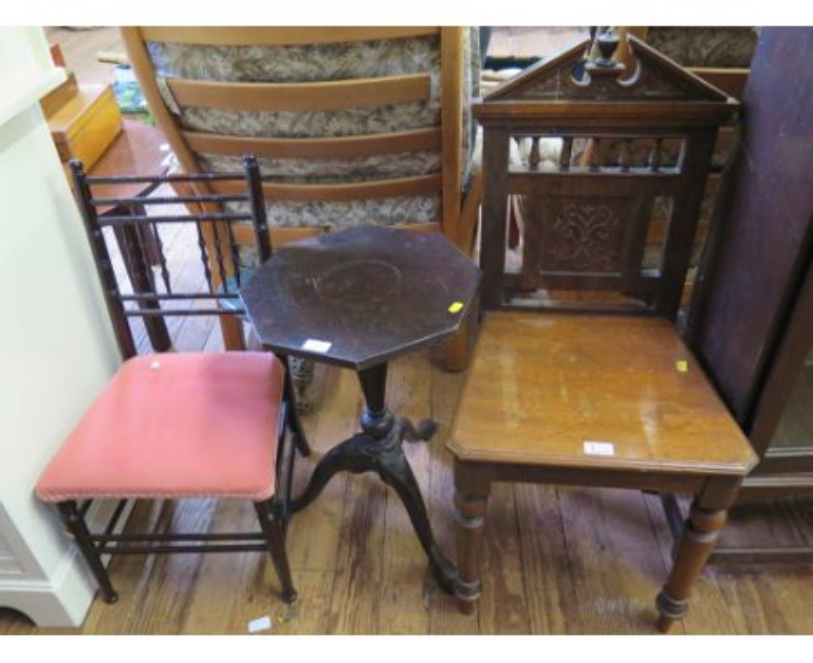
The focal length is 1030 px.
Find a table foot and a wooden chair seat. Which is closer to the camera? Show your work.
Table foot: pixel (393, 476), depth ≈ 173.6 cm
Wooden chair seat: pixel (593, 398), depth ≈ 155.2 cm
Depths: 155.2 < 173.6
Answer: wooden chair seat
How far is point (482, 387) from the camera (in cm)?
158.0
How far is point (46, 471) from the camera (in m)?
1.55
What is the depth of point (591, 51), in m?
1.54
